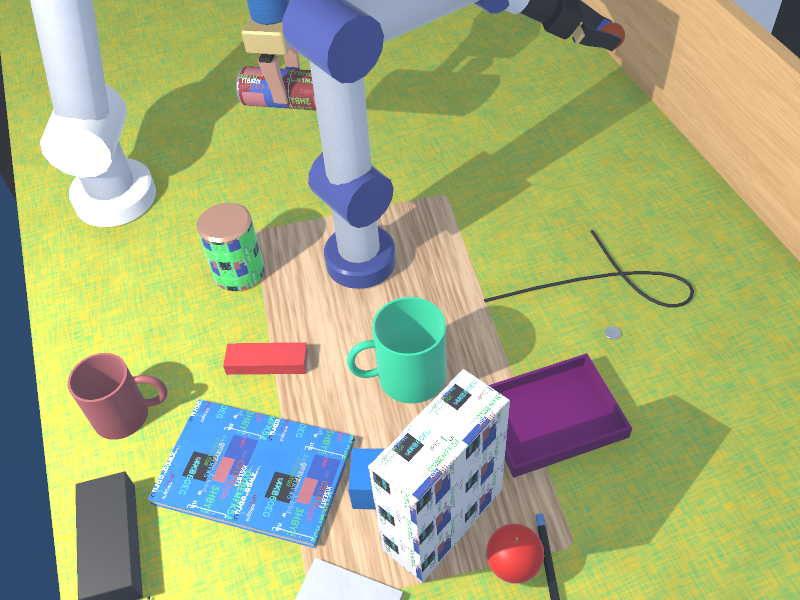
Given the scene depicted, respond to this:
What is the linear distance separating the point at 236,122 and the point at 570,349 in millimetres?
703

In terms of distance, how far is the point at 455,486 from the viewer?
0.830 metres

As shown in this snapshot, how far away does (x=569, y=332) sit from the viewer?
1117mm

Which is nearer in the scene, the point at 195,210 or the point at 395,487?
the point at 395,487

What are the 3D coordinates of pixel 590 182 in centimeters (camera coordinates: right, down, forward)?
(29.3, -18.1, 129.3)

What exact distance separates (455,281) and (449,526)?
1.308 ft

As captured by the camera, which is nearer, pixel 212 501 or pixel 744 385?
pixel 212 501

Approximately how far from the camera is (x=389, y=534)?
2.898 feet

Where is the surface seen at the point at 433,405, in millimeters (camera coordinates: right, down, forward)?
(33, 104, 824)

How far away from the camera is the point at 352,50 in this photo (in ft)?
2.936

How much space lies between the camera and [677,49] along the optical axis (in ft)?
4.243

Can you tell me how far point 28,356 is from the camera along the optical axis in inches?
69.00

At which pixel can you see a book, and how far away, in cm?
(254, 472), 99.7 cm

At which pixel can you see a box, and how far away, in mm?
(440,473), 778 mm

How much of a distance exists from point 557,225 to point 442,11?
0.358 metres

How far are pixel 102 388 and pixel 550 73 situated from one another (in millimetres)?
911

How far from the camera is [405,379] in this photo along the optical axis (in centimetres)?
101.9

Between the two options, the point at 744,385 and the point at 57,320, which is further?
the point at 57,320

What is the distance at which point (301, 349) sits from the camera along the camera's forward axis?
109.8 cm
